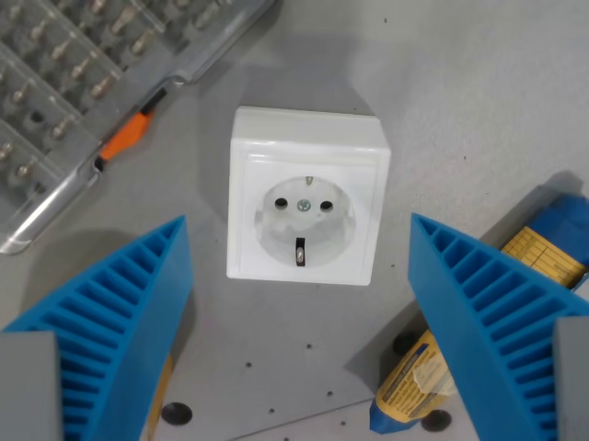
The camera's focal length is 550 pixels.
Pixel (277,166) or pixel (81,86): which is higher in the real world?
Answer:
pixel (277,166)
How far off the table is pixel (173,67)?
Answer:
0.6 inches
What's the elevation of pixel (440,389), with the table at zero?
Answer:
1.3 inches
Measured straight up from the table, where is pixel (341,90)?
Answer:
0.0 inches
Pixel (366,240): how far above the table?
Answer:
1.9 inches
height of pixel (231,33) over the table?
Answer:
0.6 inches
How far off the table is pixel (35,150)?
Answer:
0.6 inches
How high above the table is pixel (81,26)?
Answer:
0.6 inches
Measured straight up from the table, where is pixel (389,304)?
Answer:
0.0 inches
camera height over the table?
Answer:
9.7 inches
